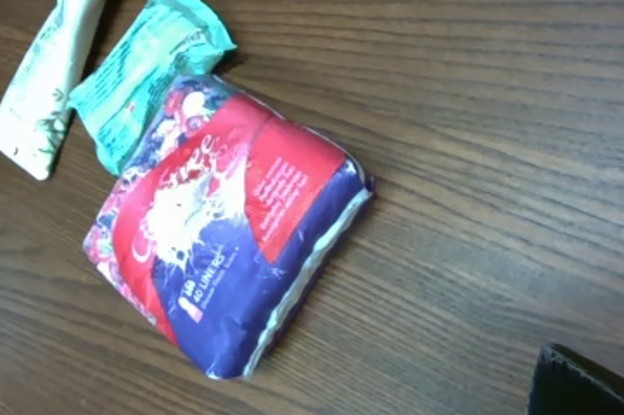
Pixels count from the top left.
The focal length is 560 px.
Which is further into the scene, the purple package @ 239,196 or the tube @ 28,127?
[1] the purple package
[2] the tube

[2] the tube

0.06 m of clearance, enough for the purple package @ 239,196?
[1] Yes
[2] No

[2] No

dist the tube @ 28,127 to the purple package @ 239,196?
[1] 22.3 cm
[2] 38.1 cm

[1] 22.3 cm

